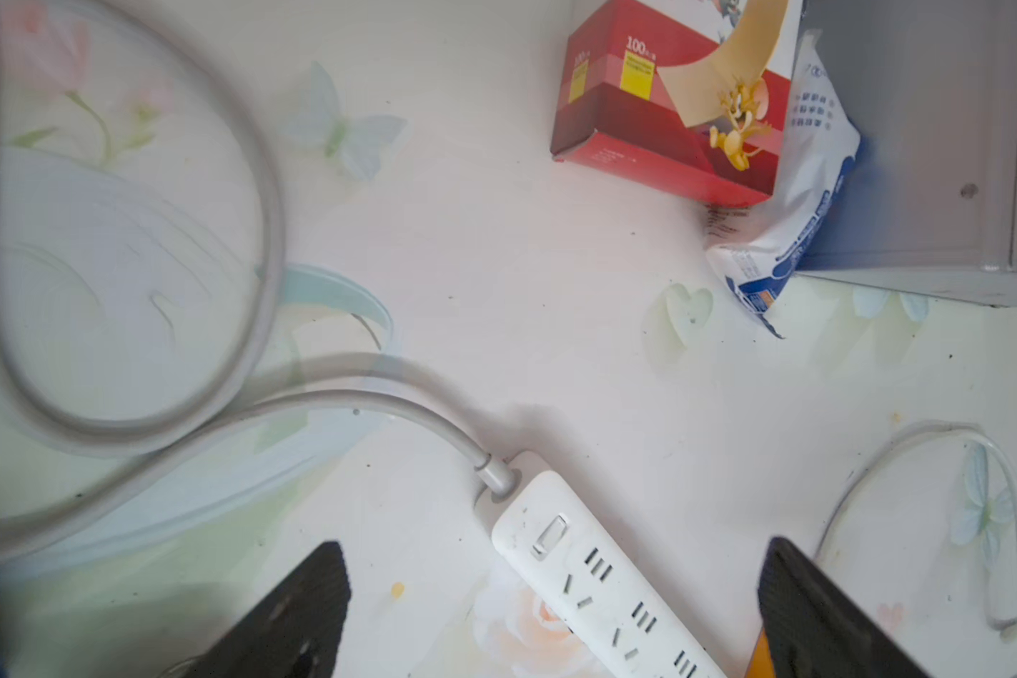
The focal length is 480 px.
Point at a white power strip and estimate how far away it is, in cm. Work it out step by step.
Position in the image: (552, 539)
Opposite edges: (585, 644), (652, 587)
Apparent span = sqrt((652 - 585)^2 + (644 - 587)^2) = 88 px
Physical span ≈ 4.0 cm
Depth = focal length * physical span / apparent span = 480 * 4.0 / 88 = 21.8 cm
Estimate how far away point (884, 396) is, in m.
0.35
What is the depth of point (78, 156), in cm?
16.8
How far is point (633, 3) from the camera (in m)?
0.20
